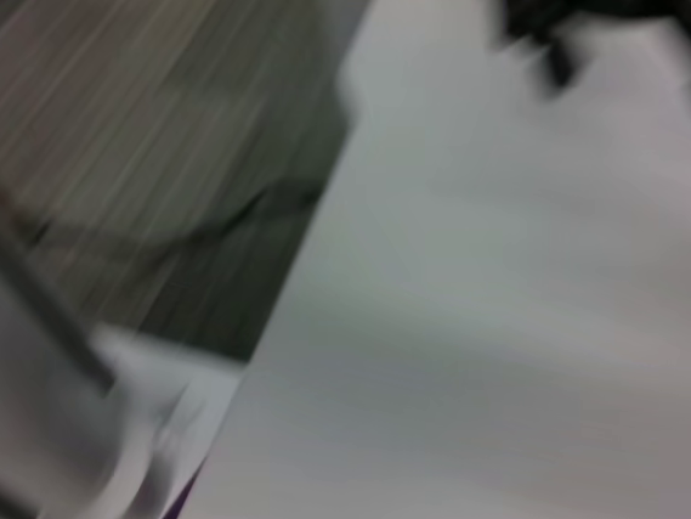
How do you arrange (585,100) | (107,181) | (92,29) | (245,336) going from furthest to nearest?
(92,29) → (107,181) → (245,336) → (585,100)

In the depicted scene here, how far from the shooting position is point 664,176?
420 millimetres

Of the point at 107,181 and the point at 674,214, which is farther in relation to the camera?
the point at 107,181

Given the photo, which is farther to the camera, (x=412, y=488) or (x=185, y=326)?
(x=185, y=326)

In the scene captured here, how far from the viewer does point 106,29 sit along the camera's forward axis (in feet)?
5.705

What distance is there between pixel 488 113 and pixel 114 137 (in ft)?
3.987

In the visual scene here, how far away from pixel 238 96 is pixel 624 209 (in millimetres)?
1262

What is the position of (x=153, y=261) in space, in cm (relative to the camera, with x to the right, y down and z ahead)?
(-34.4, 0.4, 132.9)

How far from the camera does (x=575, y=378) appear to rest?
0.352m

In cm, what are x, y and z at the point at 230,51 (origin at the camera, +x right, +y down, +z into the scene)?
(-25.7, -46.4, 165.8)

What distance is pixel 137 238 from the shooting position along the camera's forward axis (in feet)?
4.478

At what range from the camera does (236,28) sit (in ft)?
5.583

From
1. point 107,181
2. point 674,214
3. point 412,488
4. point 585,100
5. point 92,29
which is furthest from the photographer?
point 92,29

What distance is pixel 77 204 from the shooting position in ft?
4.704

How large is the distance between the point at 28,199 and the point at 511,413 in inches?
52.23

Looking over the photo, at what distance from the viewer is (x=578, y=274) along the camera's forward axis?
386 millimetres

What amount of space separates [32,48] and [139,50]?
0.256m

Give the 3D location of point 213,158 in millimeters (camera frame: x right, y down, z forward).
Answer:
(-263, -200, 1467)

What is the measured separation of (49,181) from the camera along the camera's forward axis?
1.479 meters

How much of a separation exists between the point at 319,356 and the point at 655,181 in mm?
216

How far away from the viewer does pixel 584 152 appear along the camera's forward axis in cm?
43.6

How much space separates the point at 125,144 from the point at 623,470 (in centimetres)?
135.9

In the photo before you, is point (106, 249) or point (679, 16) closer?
point (679, 16)
